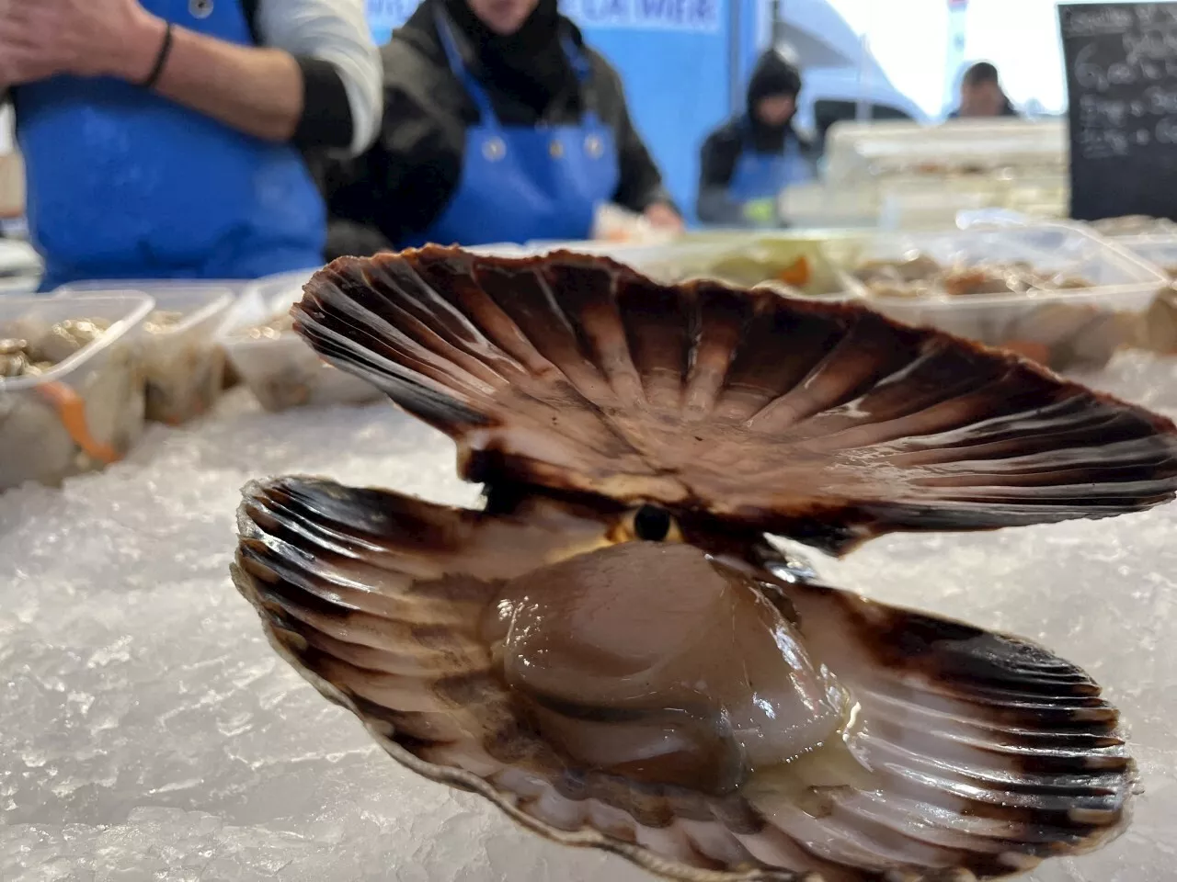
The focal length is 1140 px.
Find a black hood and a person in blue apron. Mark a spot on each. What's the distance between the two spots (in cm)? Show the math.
Black hood: pixel (771, 84), depth: about 488.1 cm
Person in blue apron: pixel (755, 151), depth: about 493.7 cm
Gap across the image: about 27.5 cm
Depth gap = 493.7 - 488.1 = 5.6 cm
Total distance = sqrt(gap across the image^2 + depth gap^2) = sqrt(27.5^2 + 5.6^2) = 28.1 cm
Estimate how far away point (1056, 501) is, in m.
1.136
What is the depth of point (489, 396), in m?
1.186
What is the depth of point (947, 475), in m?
1.149
